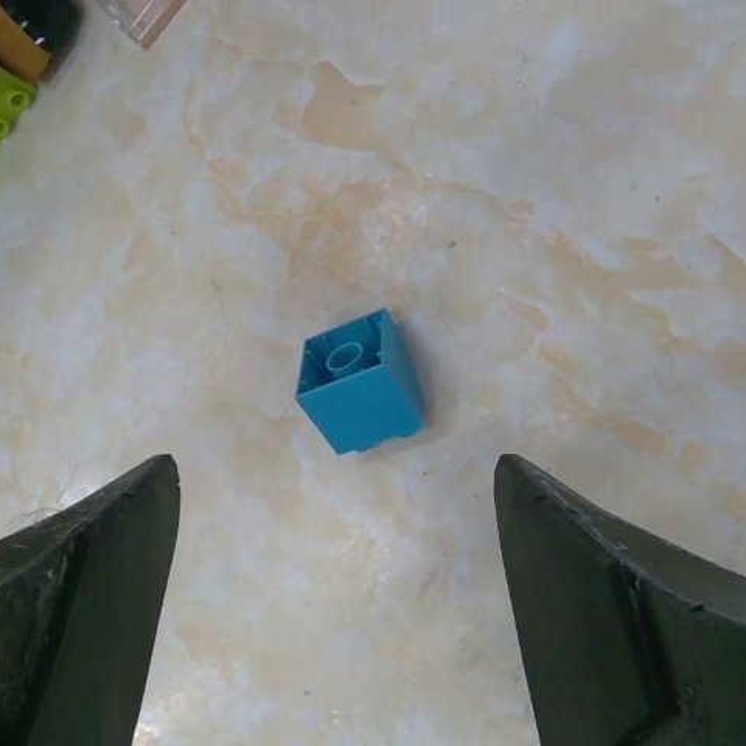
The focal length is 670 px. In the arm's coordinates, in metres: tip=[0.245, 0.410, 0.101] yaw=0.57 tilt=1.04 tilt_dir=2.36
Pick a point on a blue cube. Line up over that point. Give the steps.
Blue cube: at (356, 395)
Where the gripper would land: (428, 468)
Offset right in the image ≈ -0.015 m
Offset up in the image ≈ 0.023 m
Image right, in the arm's axes = (cos(yaw), sin(yaw)) = (cos(0.57), sin(0.57)) = (0.842, 0.540)
Image up, in the arm's axes = (-sin(yaw), cos(yaw)) = (-0.540, 0.842)
Move = offset right × image right + offset up × image up = -0.015 × (0.842, 0.540) + 0.023 × (-0.540, 0.842) = (-0.025, 0.011) m
Goal = tip + move = (0.245, 0.410) + (-0.025, 0.011) = (0.220, 0.421) m
Length of the move = √((-0.025)² + 0.011²) = 0.027 m
Lined up before the move (within 0.02 m)? 0.027 ≥ 0.02, so no
